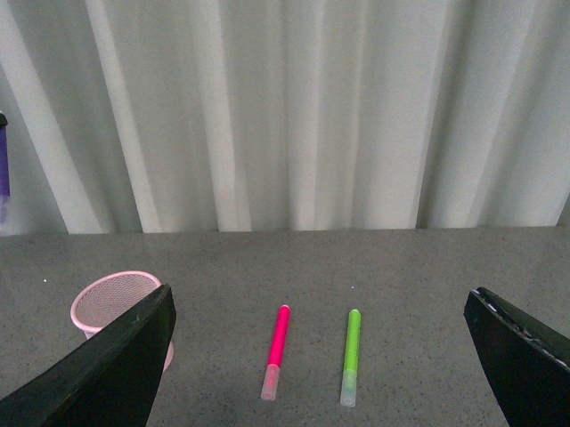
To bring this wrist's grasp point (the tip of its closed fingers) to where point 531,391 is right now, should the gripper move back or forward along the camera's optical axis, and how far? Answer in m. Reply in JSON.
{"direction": "back", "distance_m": 0.024}

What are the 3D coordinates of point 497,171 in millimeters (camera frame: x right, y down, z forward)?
(392, -87, 650)

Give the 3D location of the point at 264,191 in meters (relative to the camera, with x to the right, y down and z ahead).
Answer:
(-0.040, -0.051, 0.683)

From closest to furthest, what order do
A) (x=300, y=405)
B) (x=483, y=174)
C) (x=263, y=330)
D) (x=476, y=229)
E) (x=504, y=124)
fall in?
(x=300, y=405) < (x=263, y=330) < (x=504, y=124) < (x=483, y=174) < (x=476, y=229)

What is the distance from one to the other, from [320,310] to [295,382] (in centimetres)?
11.8

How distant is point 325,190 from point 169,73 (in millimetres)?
329

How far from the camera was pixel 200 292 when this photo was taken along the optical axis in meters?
0.531

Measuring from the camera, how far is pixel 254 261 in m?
0.598

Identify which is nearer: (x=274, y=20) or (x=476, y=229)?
(x=274, y=20)

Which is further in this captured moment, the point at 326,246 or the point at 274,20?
the point at 326,246

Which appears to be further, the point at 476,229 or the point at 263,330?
the point at 476,229

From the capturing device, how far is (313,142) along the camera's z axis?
0.588 meters

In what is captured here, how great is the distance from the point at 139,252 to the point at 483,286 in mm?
565

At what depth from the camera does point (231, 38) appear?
509 millimetres

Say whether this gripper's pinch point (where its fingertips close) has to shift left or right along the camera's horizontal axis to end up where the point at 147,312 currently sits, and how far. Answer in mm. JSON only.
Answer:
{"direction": "left", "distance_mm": 41}

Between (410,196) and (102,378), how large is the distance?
2.094 feet

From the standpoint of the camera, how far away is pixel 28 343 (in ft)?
1.479

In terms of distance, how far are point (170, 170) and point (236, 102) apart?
0.182 m

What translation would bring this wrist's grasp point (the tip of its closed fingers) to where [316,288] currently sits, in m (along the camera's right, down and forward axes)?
(0.040, 0.084, 0.434)

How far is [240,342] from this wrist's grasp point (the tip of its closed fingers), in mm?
378

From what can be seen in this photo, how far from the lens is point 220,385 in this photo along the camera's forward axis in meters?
0.395

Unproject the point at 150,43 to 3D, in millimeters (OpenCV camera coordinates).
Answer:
(-203, -263, 528)

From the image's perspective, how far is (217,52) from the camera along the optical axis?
0.506m

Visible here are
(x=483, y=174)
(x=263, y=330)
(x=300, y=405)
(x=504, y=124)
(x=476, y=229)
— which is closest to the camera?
(x=300, y=405)

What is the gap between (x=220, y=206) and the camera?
0.665 m

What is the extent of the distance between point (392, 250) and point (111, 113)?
1.766ft

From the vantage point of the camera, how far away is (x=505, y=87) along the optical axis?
0.534m
